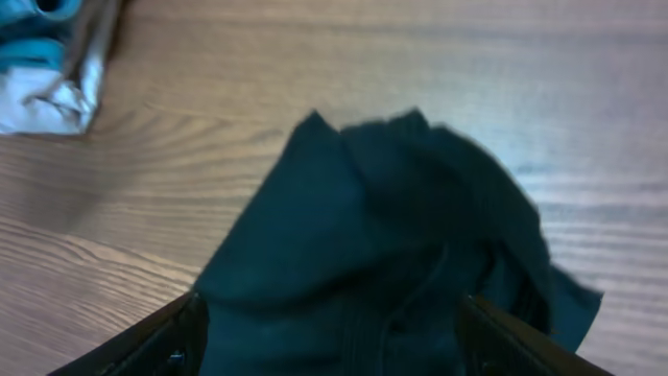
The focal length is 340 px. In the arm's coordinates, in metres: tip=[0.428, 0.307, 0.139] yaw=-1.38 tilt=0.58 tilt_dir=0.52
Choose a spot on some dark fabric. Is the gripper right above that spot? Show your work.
Dark fabric: pixel (388, 225)
Where the gripper would land: (375, 262)
Error right in the image ≈ 0.010 m
Error up in the image ≈ 0.025 m
Image right, in the arm's axes = (cos(yaw), sin(yaw)) = (cos(-1.38), sin(-1.38)) = (0.190, -0.982)
Image up, in the arm's axes = (-sin(yaw), cos(yaw)) = (0.982, 0.190)
Move = error right × image right + error up × image up = 0.010 × (0.190, -0.982) + 0.025 × (0.982, 0.190) = (0.026, -0.005) m
Target = tip + move = (0.428, 0.307) + (0.026, -0.005) = (0.454, 0.302) m
Distance to move = √(0.026² + (-0.005)²) = 0.026 m
Lined up (within 0.02 m)? 0.026 ≥ 0.02, so no
